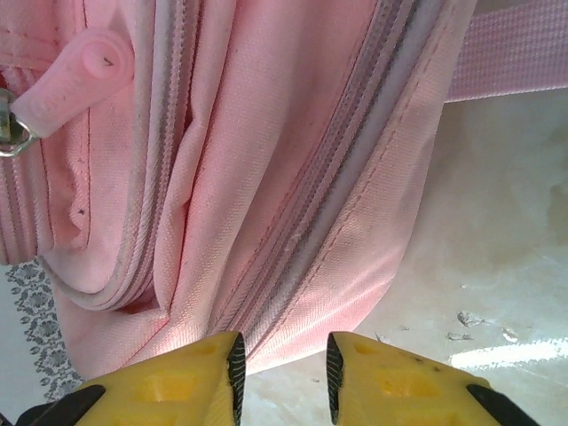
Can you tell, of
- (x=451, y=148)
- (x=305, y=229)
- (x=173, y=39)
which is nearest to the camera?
(x=173, y=39)

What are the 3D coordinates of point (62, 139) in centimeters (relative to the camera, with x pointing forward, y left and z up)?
(9.8, 6.3, 2.2)

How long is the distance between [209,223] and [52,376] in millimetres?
740

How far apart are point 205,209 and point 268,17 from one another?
4.7 cm

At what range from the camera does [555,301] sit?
11.6cm

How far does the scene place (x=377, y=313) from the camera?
17.2 cm

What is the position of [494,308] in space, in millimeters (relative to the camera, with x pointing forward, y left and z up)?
(131, -80, -35)

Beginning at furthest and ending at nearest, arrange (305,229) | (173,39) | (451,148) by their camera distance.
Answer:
1. (451,148)
2. (305,229)
3. (173,39)

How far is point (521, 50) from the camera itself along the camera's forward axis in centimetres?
10.8

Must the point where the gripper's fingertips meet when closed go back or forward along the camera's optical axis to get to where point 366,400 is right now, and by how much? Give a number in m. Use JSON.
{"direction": "back", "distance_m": 0.033}

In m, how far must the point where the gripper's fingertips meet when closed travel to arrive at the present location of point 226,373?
0.021

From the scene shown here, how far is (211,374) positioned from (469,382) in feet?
0.160

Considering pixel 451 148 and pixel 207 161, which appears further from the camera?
pixel 451 148

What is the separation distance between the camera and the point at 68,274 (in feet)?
0.404

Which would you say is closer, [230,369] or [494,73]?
[230,369]

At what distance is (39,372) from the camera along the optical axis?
62.8 cm

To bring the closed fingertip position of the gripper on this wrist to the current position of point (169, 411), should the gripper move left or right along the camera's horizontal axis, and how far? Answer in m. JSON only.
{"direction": "left", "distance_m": 0.020}

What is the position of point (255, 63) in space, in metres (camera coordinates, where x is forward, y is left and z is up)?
(0.077, 0.006, 0.034)

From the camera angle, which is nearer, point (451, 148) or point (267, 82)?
point (267, 82)

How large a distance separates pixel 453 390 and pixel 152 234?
82 millimetres

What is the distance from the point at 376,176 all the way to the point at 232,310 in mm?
61

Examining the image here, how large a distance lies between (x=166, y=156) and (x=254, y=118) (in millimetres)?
25

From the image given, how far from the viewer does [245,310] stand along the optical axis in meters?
0.109

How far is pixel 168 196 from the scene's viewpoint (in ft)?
0.298

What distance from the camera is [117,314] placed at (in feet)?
0.391

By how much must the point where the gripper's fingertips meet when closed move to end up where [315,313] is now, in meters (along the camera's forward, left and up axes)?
(0.022, -0.010, 0.003)

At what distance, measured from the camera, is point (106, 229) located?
108mm
